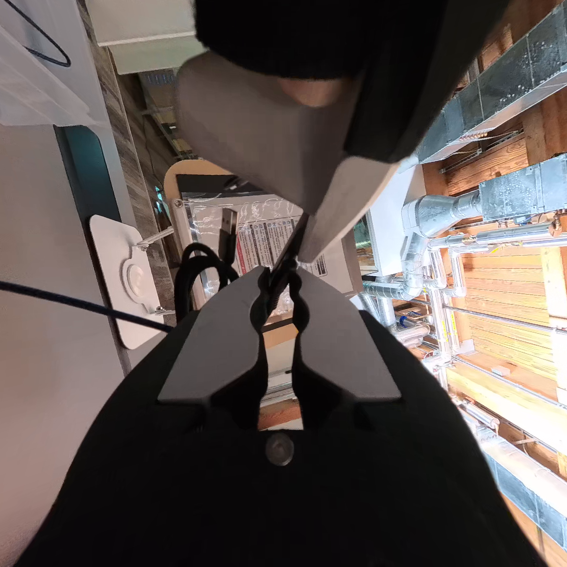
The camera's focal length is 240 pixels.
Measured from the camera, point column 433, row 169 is 2.88 m away.
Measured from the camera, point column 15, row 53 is 0.18 m away.
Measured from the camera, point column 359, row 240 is 4.15 m away.
